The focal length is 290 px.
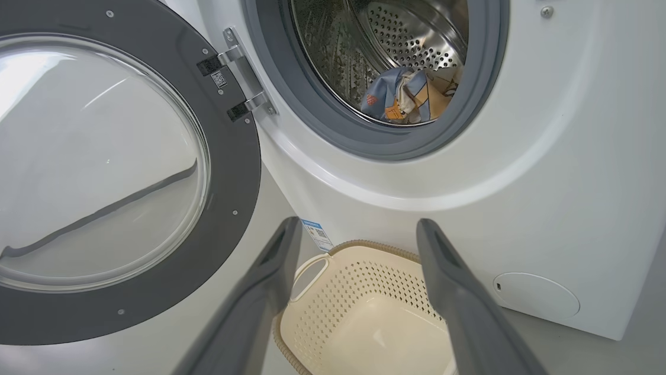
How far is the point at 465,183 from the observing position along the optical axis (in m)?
0.335

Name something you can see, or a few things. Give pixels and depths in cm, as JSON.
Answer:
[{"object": "washing machine", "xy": [593, 173], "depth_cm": 22.6}, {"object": "cream basket", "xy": [356, 297], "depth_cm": 56.6}, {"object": "blue label", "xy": [317, 233], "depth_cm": 66.6}, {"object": "clothes", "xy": [407, 95], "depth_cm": 40.9}]

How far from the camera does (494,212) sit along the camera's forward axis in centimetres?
31.7

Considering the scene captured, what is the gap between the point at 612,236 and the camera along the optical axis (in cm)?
24.9

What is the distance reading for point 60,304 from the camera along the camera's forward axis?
0.376 meters

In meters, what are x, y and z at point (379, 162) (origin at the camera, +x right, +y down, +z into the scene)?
(0.067, -0.037, 0.413)

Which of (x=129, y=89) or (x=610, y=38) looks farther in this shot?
(x=129, y=89)

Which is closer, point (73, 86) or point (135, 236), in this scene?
point (73, 86)

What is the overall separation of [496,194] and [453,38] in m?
0.397

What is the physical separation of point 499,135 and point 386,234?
0.260 metres

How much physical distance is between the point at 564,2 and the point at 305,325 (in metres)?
0.530

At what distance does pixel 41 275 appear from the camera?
37.3 cm

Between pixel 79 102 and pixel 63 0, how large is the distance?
115mm

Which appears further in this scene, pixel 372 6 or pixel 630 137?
pixel 372 6

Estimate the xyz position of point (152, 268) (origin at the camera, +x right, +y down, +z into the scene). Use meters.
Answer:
(-0.276, 0.123, 0.454)

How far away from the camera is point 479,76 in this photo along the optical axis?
249 mm

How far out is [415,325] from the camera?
1.644 feet

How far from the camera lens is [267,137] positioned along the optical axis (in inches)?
20.23
